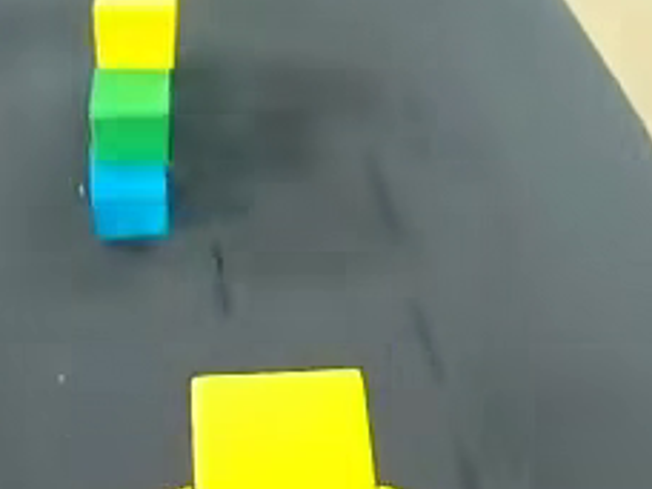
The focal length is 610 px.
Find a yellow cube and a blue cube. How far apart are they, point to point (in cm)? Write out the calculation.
Yellow cube: at (284, 481), depth ≈ 10.4 cm
Blue cube: at (127, 195), depth ≈ 22.9 cm
Offset in the image plane ≈ 9.6 cm
Depth offset = 22.9 - 10.4 = 12.5 cm
Total distance = sqrt(offset in the image plane^2 + depth offset^2) = sqrt(9.6^2 + 12.5^2) = 15.8 cm
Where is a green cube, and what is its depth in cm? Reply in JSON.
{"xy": [132, 104], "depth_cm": 21.0}
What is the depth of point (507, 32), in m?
0.38
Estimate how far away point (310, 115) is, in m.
0.30
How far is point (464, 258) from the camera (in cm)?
27.8
